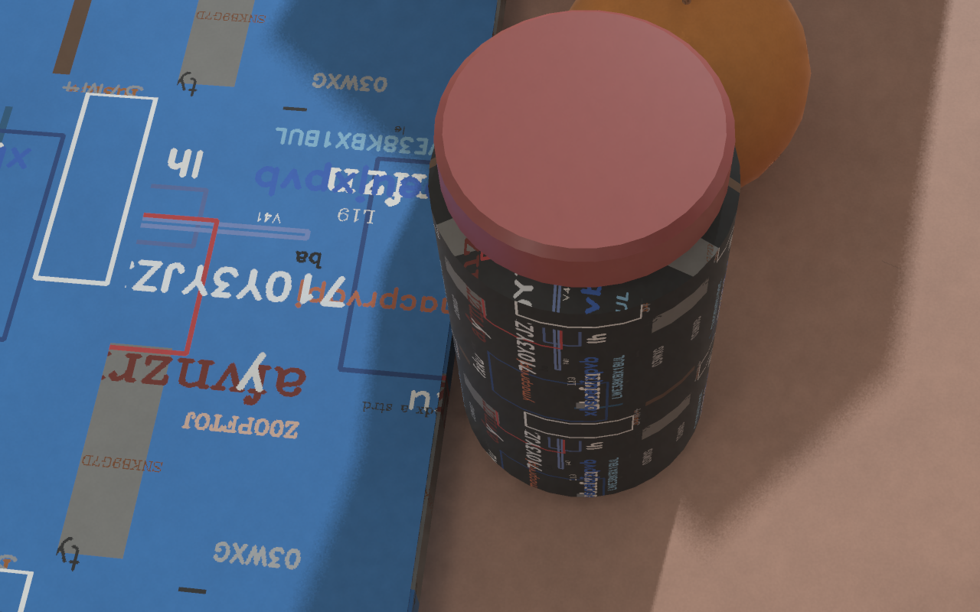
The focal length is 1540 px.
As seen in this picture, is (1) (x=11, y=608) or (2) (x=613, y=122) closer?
(2) (x=613, y=122)

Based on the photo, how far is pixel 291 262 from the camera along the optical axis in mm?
454

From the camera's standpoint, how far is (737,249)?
1.522ft

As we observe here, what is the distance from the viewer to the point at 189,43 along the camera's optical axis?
1.617ft

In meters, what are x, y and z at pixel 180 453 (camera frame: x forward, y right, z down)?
(0.428, -0.086, 0.041)

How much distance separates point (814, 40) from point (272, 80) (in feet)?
0.574

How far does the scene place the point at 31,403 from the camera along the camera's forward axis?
43.7 centimetres

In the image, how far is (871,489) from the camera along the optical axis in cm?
42.7

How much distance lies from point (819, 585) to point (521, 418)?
0.099 m

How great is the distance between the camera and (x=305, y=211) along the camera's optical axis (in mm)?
462

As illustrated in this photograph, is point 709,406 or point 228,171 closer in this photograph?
point 709,406

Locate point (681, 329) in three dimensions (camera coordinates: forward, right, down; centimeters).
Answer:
(34.8, 4.3, 0.5)

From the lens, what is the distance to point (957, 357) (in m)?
0.444

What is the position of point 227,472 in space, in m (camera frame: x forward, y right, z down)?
(0.424, -0.073, 0.046)

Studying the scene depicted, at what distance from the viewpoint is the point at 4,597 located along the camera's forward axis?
41.1 cm

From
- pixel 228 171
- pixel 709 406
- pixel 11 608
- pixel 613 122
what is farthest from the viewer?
pixel 228 171

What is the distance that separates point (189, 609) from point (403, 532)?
0.197 feet

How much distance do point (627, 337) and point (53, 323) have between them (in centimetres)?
19.3

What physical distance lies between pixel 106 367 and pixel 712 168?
0.205 m

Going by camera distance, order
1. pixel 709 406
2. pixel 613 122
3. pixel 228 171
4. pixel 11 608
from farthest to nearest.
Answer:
1. pixel 228 171
2. pixel 709 406
3. pixel 11 608
4. pixel 613 122

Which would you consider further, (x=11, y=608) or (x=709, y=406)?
(x=709, y=406)

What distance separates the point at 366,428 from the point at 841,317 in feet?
0.470

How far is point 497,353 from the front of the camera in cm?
35.8
